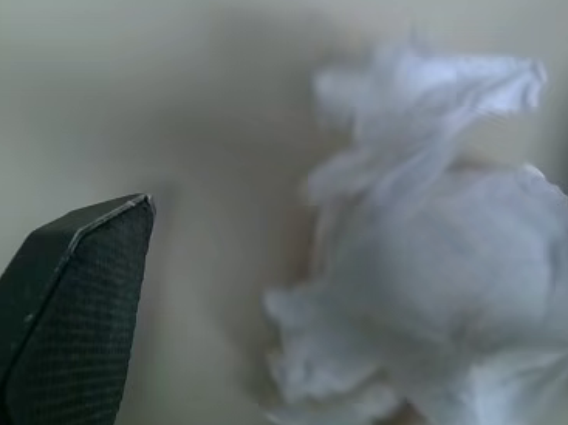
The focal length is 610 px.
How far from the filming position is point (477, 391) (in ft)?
0.301

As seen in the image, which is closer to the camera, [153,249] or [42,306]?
[42,306]

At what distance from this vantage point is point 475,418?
0.093 metres

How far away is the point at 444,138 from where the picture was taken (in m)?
0.111

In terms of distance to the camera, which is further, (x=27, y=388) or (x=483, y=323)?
(x=483, y=323)

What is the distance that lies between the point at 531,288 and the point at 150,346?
6.3 centimetres

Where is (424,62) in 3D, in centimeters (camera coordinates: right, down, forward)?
(2.8, -2.9, 11.7)

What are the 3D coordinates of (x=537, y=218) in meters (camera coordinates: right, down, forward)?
(0.041, 0.001, 0.097)

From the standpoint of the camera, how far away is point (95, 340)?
0.252 feet

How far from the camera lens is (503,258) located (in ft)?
0.310

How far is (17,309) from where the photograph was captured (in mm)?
65

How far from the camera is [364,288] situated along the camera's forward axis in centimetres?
10.0

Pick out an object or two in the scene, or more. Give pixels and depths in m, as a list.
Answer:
- crumpled tissue (432, 305): 0.094 m

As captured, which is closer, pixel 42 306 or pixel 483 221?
pixel 42 306

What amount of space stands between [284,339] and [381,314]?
0.019m

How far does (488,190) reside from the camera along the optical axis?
9.9 centimetres

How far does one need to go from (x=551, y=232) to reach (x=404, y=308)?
0.086 ft

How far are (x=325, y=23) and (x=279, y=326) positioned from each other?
78 millimetres
